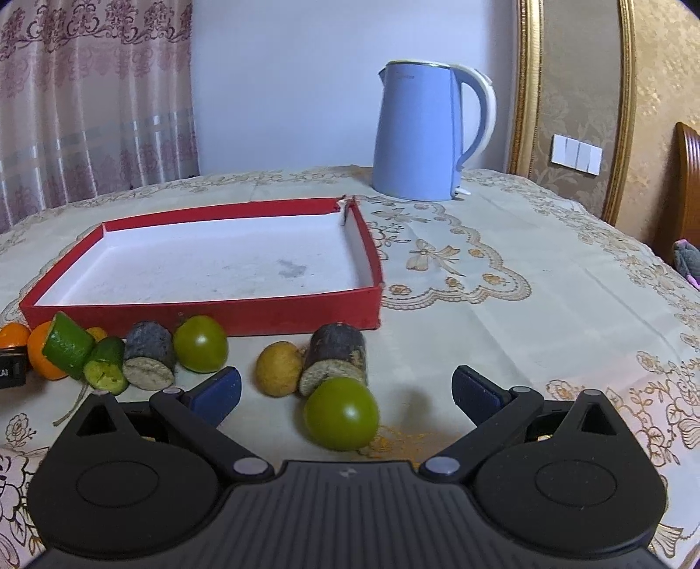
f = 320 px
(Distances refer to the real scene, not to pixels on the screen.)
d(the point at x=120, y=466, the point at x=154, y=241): 36.9 cm
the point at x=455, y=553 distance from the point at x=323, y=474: 2.8 cm
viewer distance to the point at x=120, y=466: 4.7 cm
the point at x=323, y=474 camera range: 5.4 cm
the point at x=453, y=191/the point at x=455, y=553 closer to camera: the point at x=455, y=553
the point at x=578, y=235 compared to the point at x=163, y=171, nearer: the point at x=578, y=235
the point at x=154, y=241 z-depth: 34.8 cm
